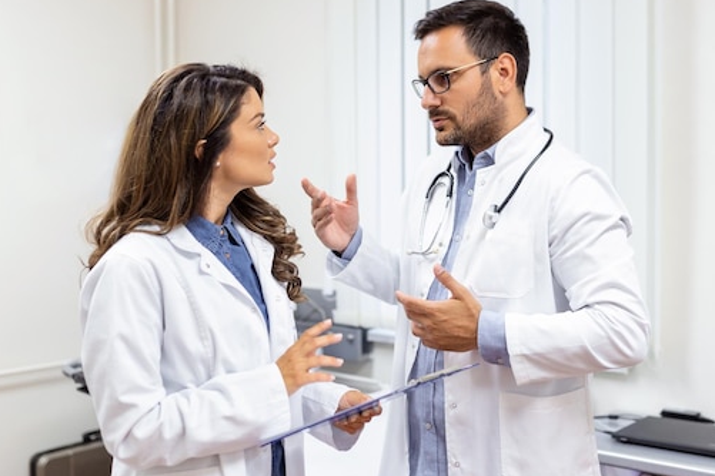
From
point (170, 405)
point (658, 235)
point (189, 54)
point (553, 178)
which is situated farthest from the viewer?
point (189, 54)

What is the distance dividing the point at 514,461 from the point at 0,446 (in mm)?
2254

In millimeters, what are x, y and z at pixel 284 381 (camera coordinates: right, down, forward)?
(-107, 212, 1174)

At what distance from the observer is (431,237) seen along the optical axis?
159cm

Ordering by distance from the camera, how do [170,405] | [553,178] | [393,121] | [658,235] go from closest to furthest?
1. [170,405]
2. [553,178]
3. [658,235]
4. [393,121]

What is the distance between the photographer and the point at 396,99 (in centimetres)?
274

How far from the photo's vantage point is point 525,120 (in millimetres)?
1557

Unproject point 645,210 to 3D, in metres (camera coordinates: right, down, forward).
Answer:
(0.82, -0.08, 2.25)

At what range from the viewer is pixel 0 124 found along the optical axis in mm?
2890

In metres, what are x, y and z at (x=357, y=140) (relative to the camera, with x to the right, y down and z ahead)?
(0.00, -0.35, 2.85)

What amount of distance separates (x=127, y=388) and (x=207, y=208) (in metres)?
0.35

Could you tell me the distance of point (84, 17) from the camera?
125 inches

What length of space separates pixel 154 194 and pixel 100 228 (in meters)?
0.11

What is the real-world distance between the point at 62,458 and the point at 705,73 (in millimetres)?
2535

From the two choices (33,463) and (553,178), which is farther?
(33,463)

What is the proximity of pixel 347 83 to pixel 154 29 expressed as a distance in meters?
1.08

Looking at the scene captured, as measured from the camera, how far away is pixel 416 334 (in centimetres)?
137

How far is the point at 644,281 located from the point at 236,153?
1422 millimetres

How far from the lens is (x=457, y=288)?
1353 mm

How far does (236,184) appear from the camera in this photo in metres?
1.34

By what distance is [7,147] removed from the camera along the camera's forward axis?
2910 mm

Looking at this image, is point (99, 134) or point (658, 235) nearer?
point (658, 235)

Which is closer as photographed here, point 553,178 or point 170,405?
point 170,405
